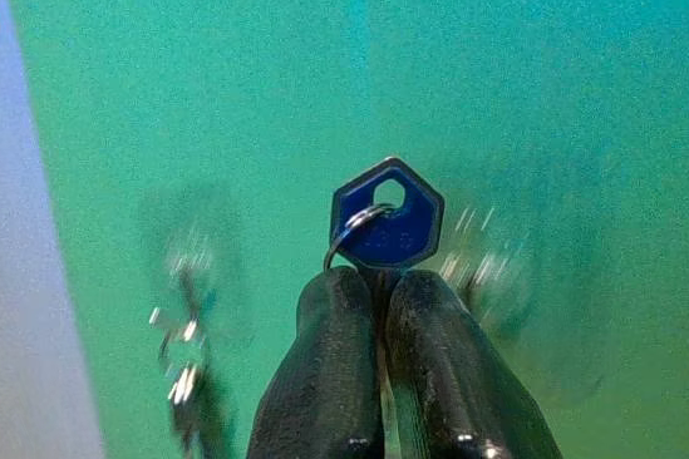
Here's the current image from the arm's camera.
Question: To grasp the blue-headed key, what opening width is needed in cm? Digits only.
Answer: 2.2

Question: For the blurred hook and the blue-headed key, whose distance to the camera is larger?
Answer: blurred hook

